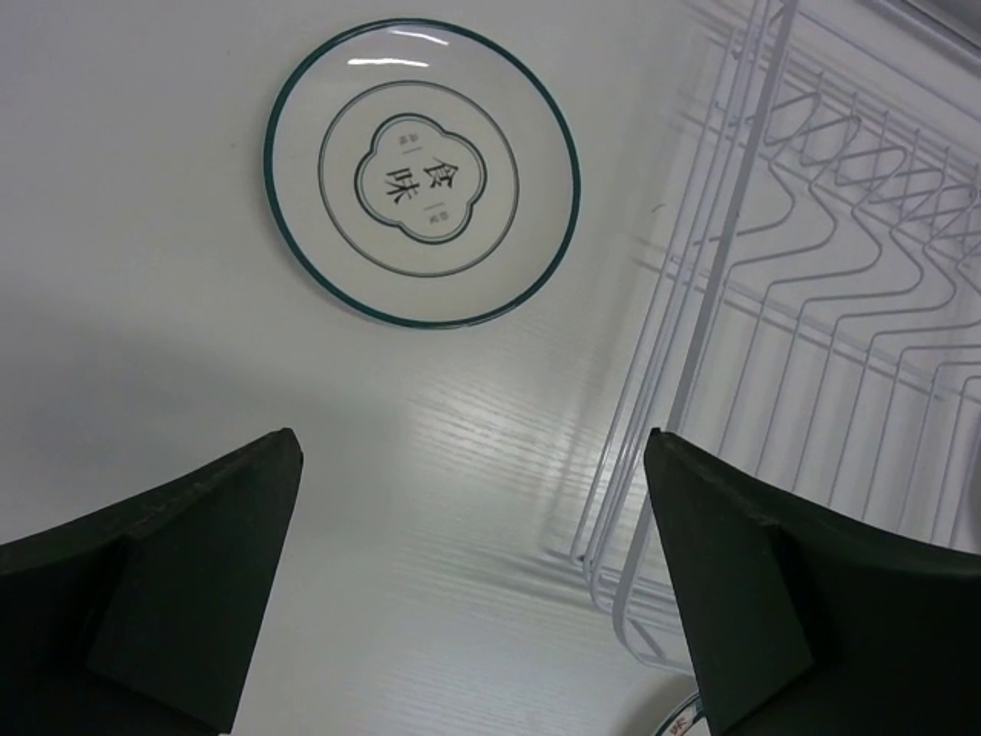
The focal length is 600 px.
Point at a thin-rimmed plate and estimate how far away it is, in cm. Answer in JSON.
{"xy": [420, 164], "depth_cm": 35.1}
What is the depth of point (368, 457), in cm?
33.7
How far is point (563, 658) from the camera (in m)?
0.36
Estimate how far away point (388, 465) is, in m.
0.34
